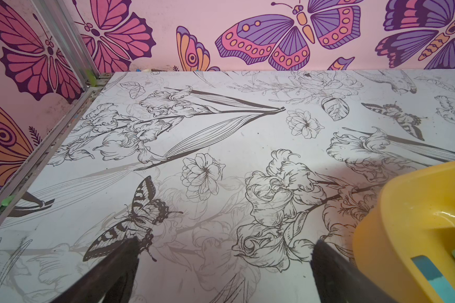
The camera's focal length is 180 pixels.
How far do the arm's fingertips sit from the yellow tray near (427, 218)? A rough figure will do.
0.22 metres

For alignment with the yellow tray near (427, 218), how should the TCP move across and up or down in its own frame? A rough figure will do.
right by 0.20 metres; down by 0.05 metres

